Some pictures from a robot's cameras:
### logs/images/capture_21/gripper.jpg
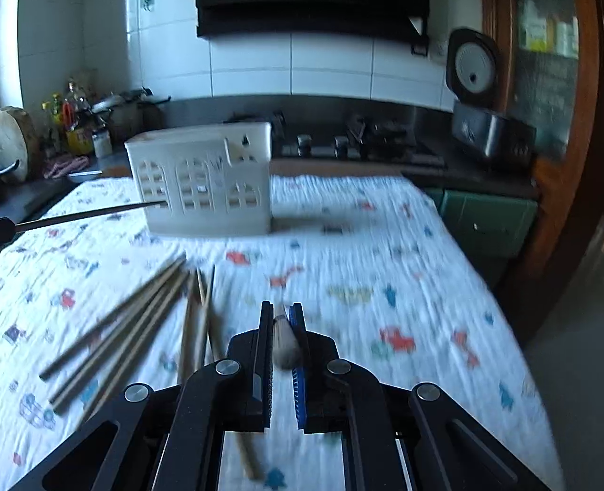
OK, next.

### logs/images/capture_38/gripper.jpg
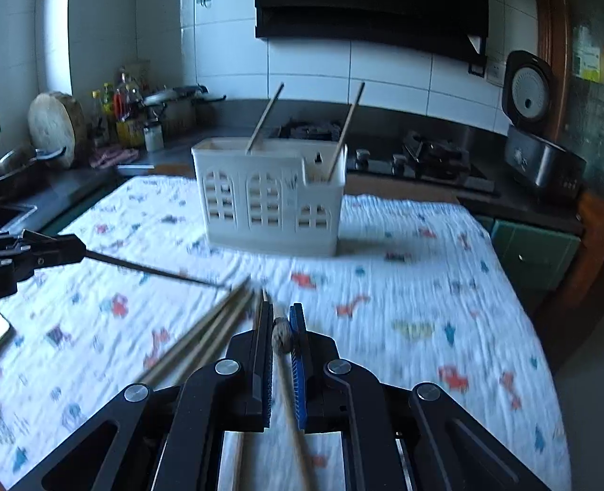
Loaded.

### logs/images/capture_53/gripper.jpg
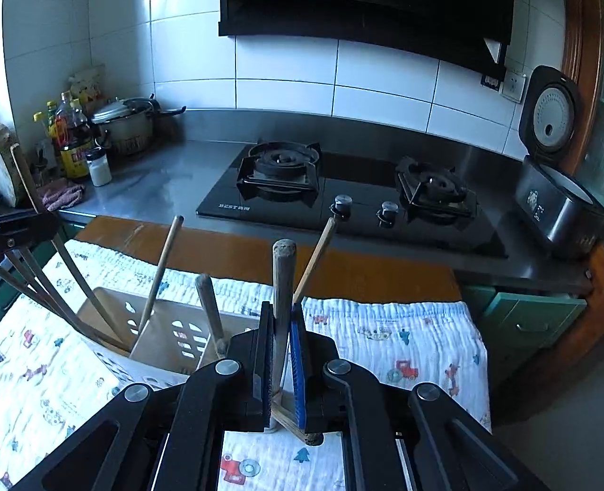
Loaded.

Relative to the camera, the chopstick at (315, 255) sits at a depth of 0.201 m.
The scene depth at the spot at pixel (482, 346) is 0.379 m.
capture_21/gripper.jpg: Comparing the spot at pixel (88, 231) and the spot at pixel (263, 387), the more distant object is the spot at pixel (88, 231).
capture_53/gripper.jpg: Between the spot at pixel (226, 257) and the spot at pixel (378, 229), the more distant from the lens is the spot at pixel (378, 229).
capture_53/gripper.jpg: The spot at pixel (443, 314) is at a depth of 0.427 m.
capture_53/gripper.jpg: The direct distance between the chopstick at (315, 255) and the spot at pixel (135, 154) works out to 0.948 m.
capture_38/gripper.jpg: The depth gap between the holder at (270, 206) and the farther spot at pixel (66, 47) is 0.245 m.
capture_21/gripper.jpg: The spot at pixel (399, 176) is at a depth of 0.643 m.
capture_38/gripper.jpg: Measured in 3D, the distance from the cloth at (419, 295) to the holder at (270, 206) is 0.221 m.
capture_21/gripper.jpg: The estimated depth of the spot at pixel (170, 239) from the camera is 0.390 m.
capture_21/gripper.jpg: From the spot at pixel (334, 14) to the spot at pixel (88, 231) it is 1.071 m.
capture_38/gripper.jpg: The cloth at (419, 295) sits 0.348 m from the camera.
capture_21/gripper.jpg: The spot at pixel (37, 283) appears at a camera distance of 0.284 m.
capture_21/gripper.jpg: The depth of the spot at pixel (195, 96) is 1.066 m.
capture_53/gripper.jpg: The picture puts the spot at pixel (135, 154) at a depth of 0.868 m.
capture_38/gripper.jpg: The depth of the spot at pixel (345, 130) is 0.357 m.
